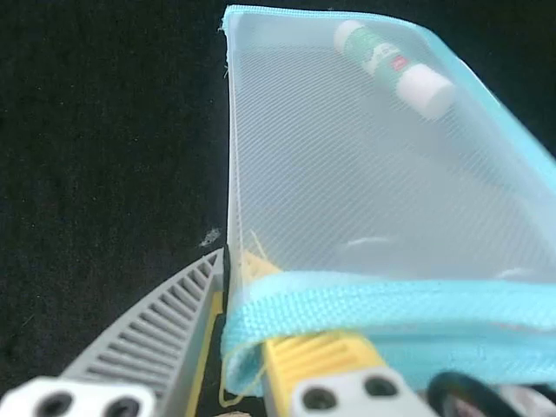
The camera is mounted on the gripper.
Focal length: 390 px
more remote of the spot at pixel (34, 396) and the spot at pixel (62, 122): spot at pixel (62, 122)
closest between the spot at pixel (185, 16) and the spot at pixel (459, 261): spot at pixel (459, 261)
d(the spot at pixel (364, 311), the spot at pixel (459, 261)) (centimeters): 9.9
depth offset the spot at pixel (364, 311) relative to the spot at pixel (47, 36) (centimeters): -13.5
